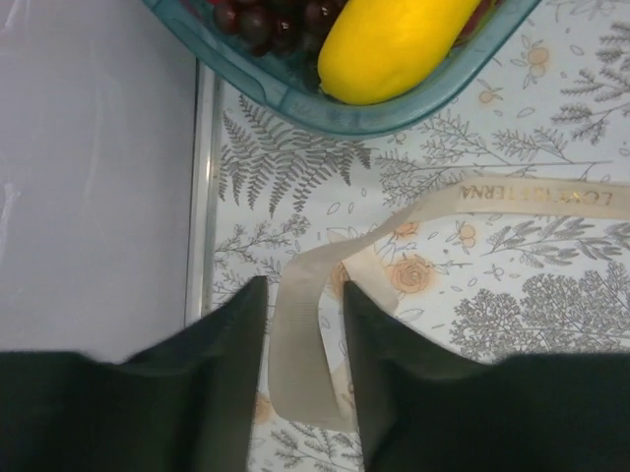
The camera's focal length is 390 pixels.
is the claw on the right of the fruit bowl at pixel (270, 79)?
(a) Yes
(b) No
(a)

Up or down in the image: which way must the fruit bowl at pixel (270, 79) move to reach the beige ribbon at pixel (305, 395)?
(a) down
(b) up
(a)

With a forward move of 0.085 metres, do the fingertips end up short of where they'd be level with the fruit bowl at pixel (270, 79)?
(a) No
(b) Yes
(b)

